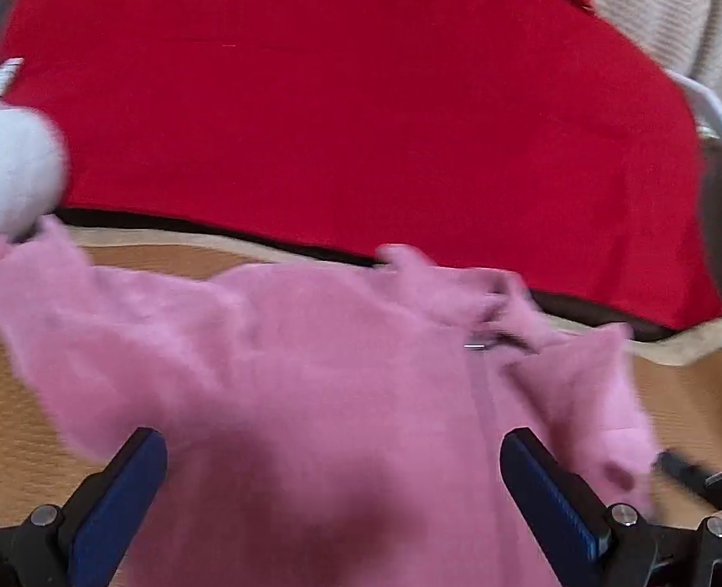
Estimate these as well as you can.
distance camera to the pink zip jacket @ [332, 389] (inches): 10.7
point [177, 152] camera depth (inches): 17.9
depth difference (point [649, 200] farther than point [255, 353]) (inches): 10.5
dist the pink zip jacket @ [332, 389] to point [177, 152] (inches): 15.1
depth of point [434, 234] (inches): 20.1
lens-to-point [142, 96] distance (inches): 17.5
